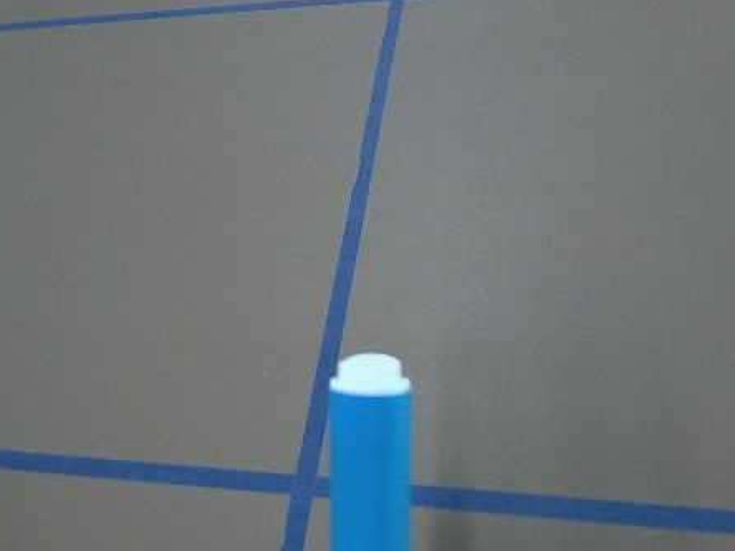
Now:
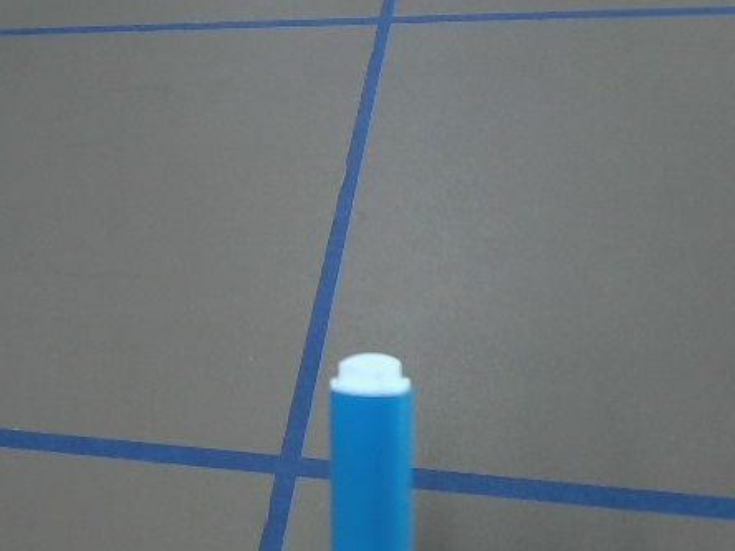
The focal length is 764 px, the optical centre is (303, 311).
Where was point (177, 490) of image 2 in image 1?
[193, 513]
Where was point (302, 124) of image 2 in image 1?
[312, 115]
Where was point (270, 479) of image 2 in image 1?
[286, 500]
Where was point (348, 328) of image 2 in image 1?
[364, 337]
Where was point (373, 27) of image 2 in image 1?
[386, 3]
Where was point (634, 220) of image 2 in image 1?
[664, 209]
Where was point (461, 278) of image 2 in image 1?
[480, 279]
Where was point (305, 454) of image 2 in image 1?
[321, 473]
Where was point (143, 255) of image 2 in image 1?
[152, 262]
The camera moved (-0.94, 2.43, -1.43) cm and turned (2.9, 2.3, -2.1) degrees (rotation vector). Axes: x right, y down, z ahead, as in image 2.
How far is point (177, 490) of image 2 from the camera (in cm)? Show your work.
Same point in image 1: (193, 513)
Lens distortion: small
Without the rotation = (193, 513) rotated by (-2.9, -2.3, 2.1) degrees = (151, 552)
Disparity in y = 552 - 490 = 62 px
Pixels from centre = 552 - 311 = 241 px
Depth = (focal length × move down - pixels from centre × move ahead) / disparity = (764 × 2.43 - 241 × (-1.43)) / 62 = (1856.52 - (-344.63)) / 62 = 2201.15 / 62 = 35.5 cm
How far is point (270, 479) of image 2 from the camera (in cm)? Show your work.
Same point in image 1: (286, 500)
Lens distortion: small
Without the rotation = (286, 500) rotated by (-2.9, -2.3, 2.1) degrees = (247, 541)
Disparity in y = 541 - 479 = 62 px
Pixels from centre = 541 - 311 = 230 px
Depth = (focal length × move down - pixels from centre × move ahead) / disparity = (764 × 2.43 - 230 × (-1.43)) / 62 = (1856.52 - (-328.9)) / 62 = 2185.42 / 62 = 35.2 cm
